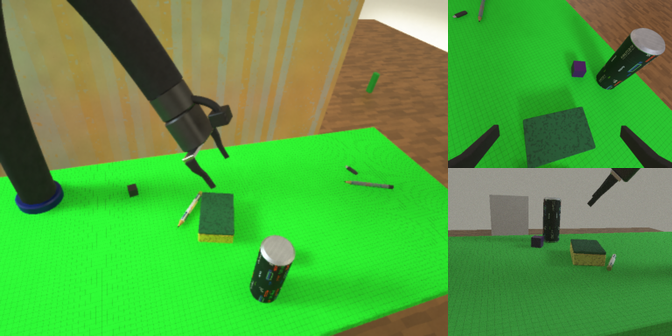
Prompt: Say the depth of the can at pixel (x=631, y=57).
[a] 0.653 metres
[b] 0.174 metres
[c] 0.270 metres
[d] 0.420 metres
Response: [b]

Prompt: What is the distance between the camera and the sponge at pixel (x=556, y=136)?
[a] 0.400 metres
[b] 0.184 metres
Response: [b]

Prompt: Is the plug at pixel (x=460, y=14) in front of the block at pixel (x=578, y=69), as seen from the camera?
[a] Yes
[b] No
Response: [b]

Prompt: Tell me the distance between the camera and point (x=604, y=108).
[a] 0.251 metres
[b] 0.471 metres
[c] 0.883 metres
Response: [a]

